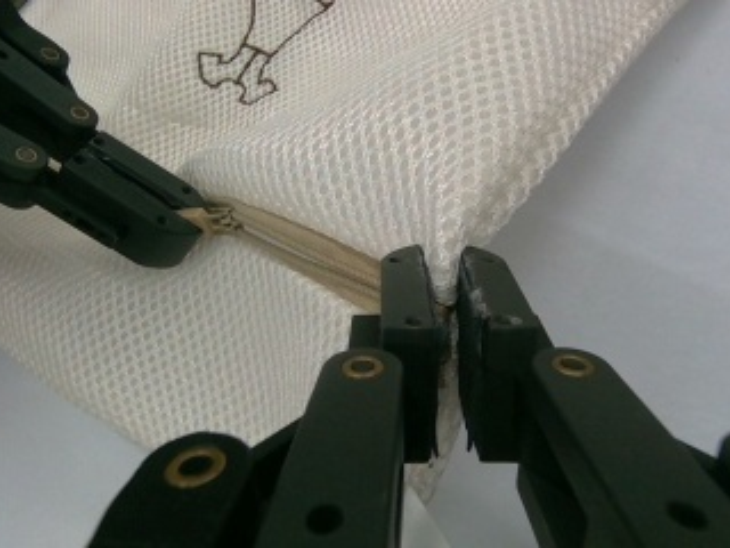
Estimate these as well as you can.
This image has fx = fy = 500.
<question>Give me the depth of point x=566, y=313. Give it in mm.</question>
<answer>166 millimetres from the camera.</answer>
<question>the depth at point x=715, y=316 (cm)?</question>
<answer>The depth is 15.1 centimetres.</answer>
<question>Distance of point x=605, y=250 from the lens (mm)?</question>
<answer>Estimated at 170 millimetres.</answer>
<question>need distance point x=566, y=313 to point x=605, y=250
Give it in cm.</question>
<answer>2.8 centimetres</answer>
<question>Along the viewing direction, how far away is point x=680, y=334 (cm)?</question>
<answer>Close to 15.2 centimetres.</answer>
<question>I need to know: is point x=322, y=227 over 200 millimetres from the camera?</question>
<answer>nope</answer>
